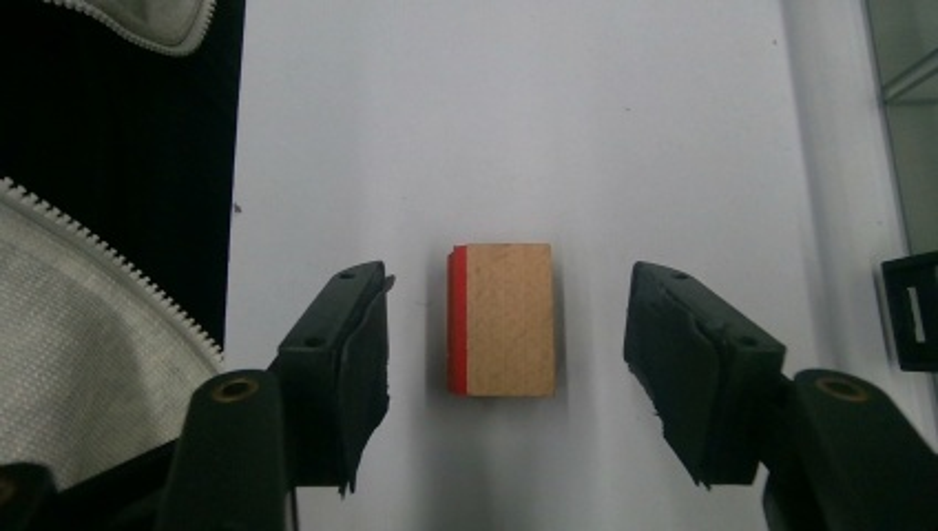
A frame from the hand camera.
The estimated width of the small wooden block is 0.025 meters.
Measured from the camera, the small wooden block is 0.111 meters away.
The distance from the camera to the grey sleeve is 0.144 meters.
